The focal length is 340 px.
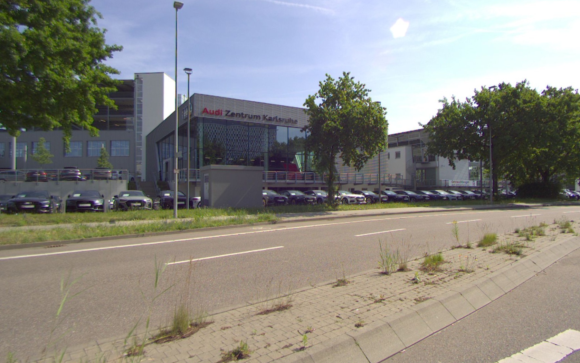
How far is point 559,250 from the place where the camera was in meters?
7.45

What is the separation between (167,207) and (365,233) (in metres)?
12.1

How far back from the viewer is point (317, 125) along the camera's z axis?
22173 millimetres

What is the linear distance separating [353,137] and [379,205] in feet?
17.5

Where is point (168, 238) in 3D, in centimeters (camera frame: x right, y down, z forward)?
(-361, 164, 999)

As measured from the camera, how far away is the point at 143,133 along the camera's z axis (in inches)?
2631

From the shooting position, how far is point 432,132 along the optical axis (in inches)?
1332

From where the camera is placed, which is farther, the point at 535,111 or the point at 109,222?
the point at 535,111

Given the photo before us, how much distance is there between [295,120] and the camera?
1724 inches

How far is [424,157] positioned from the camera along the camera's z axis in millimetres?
59684

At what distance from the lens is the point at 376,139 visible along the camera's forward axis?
21648 mm

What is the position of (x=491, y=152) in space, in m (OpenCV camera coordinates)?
(18.37, -2.52, 31.54)

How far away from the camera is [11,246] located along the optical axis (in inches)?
357

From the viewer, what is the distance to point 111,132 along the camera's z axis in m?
67.2

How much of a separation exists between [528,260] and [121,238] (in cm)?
1048

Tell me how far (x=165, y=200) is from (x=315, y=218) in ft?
32.1

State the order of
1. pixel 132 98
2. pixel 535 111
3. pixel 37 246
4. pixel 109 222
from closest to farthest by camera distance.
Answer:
pixel 37 246 < pixel 109 222 < pixel 535 111 < pixel 132 98

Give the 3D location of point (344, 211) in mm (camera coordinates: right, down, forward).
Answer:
(3133, 1625, 19508)

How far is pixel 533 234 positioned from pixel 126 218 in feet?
48.7

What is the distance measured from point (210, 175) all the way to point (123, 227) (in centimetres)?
990

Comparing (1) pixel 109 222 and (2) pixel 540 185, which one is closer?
(1) pixel 109 222

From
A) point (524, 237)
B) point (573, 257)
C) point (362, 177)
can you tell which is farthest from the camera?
point (362, 177)

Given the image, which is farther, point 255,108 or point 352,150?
point 255,108
